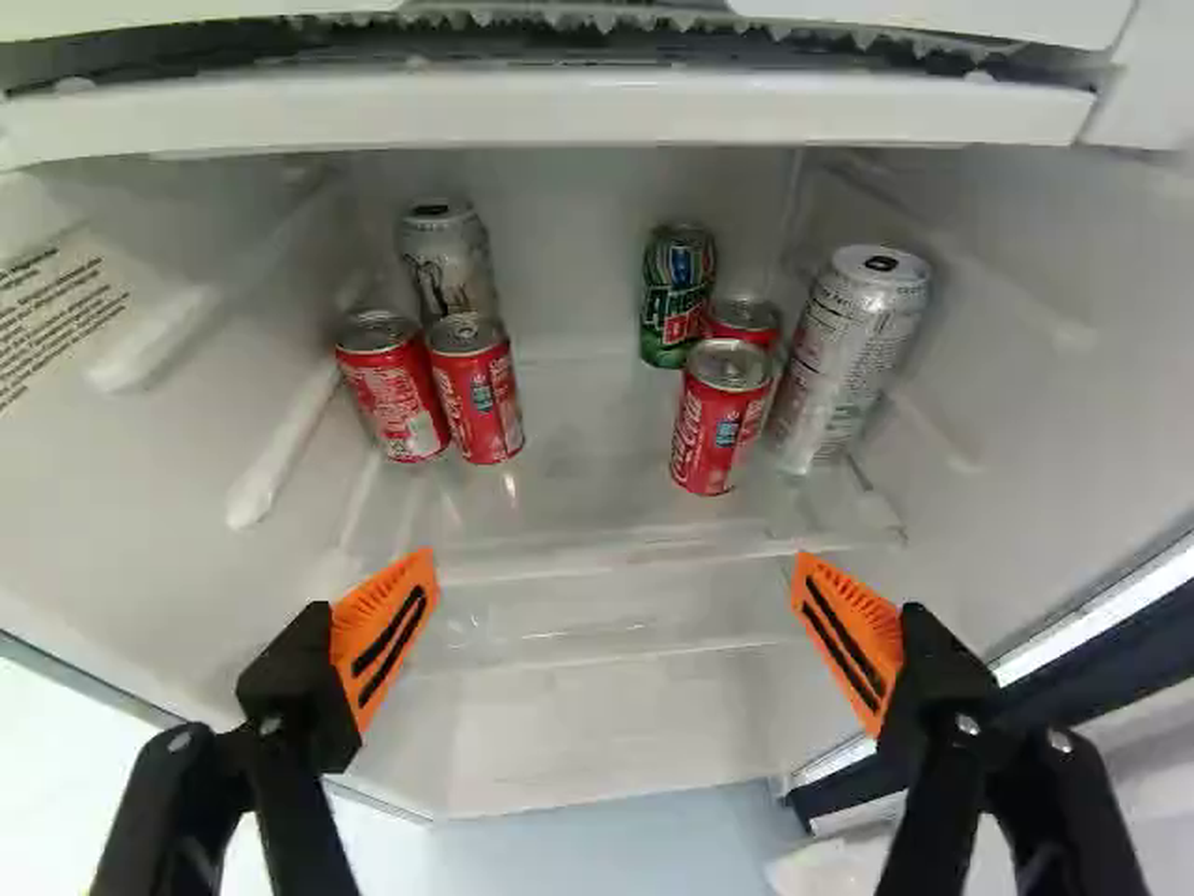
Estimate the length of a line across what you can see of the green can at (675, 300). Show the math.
True size ≈ 12.6 cm
Edges: (669, 369), (682, 224)
Apparent size = √((682 − 669)² + (369 − 224)²) = 146 px
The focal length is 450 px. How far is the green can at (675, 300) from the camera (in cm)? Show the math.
Distance from the camera = focal length × true size / apparent size = 450 × 12.6 / 146 = 38.8 cm
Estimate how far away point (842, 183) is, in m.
0.344
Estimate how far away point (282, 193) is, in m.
0.260
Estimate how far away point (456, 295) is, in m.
0.327
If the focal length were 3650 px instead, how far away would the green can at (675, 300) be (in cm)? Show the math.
Distance from the camera = focal length × true size / apparent size = 3650 × 12.6 / 146 = 315.0 cm
